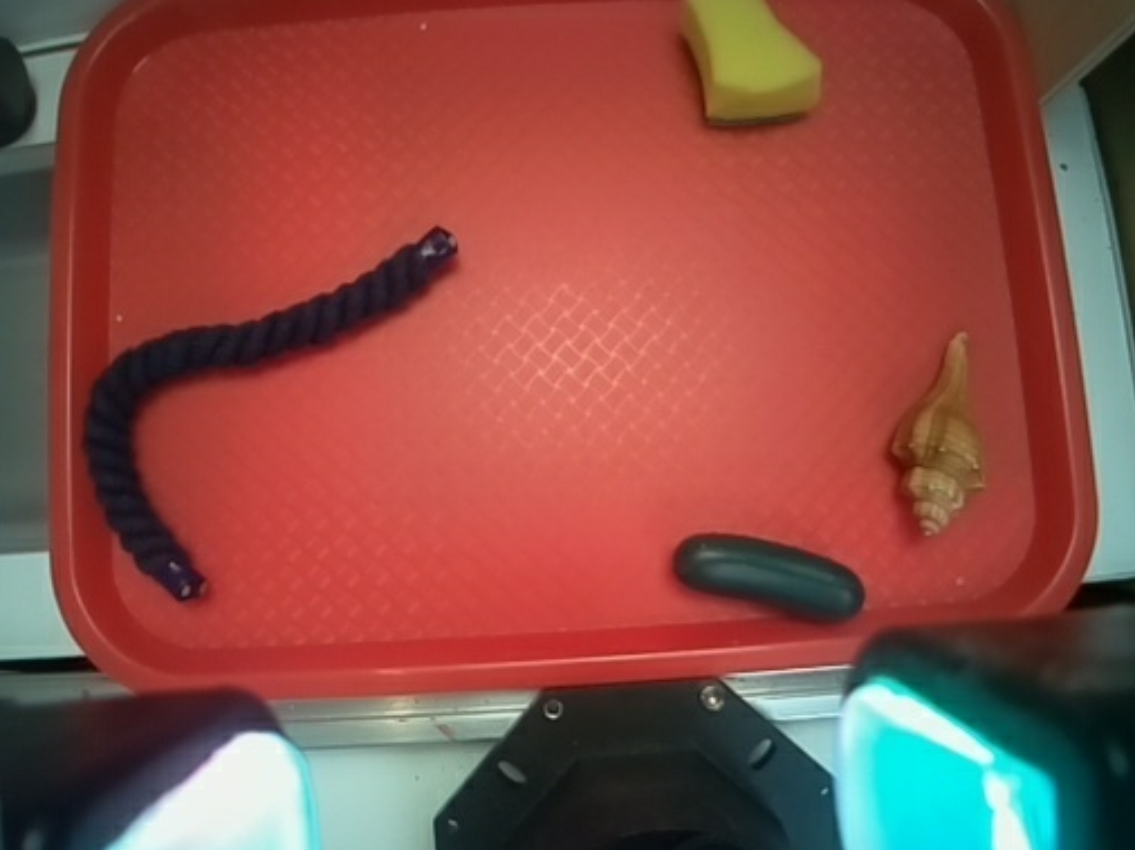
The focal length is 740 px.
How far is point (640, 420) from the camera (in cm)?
28.8
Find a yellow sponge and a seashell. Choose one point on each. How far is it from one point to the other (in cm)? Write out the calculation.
Yellow sponge: pixel (750, 52), depth ≈ 28.4 cm
Seashell: pixel (936, 440), depth ≈ 27.7 cm
Offset across the image ≈ 16.8 cm
Depth offset = 28.4 − 27.7 = 0.7 cm
Straight-line distance = √(offset across the image² + depth offset²) = √(16.8² + 0.7²) = 16.8 cm
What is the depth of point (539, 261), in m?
0.292
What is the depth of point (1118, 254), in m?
0.309
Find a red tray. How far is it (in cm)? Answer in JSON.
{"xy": [575, 635], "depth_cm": 27.7}
